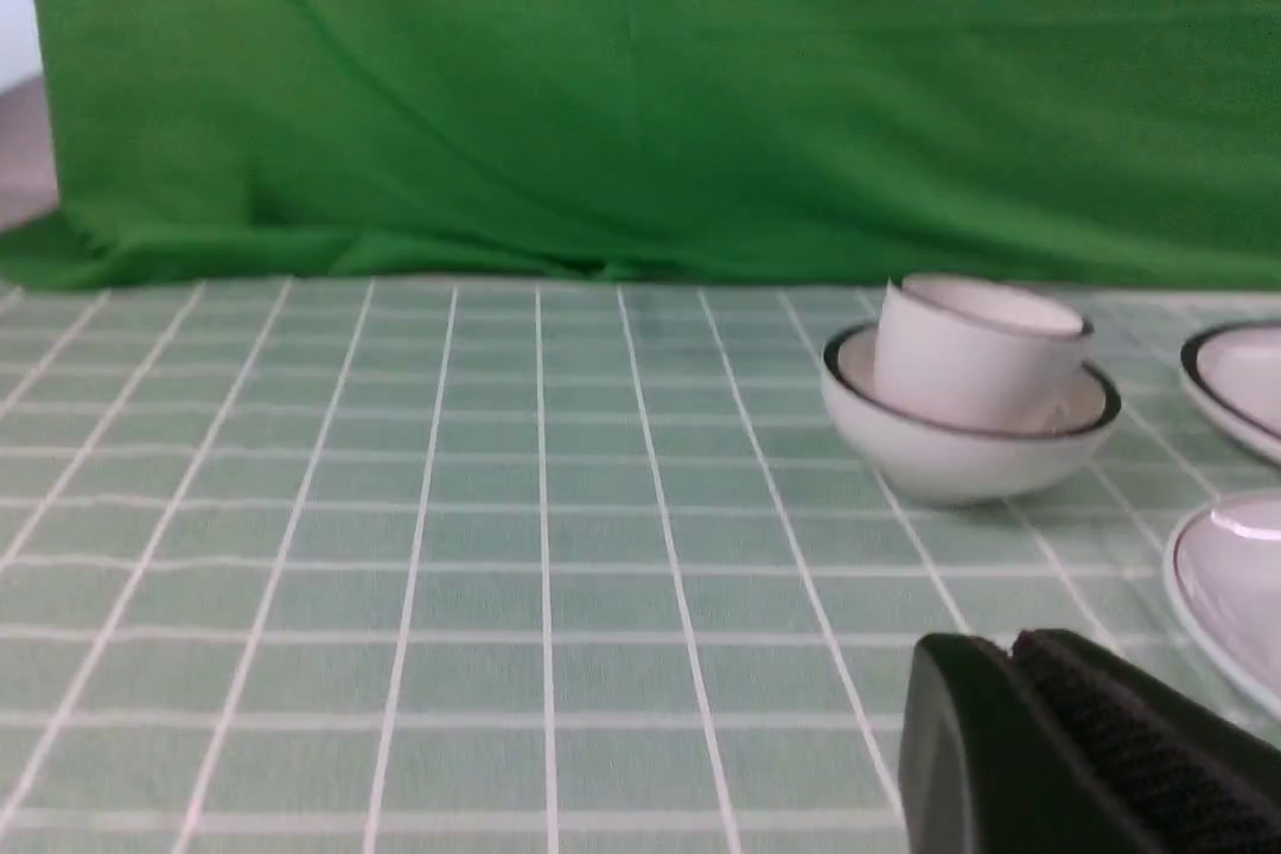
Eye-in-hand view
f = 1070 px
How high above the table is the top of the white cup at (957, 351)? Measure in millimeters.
85
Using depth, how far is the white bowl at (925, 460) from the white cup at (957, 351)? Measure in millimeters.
42
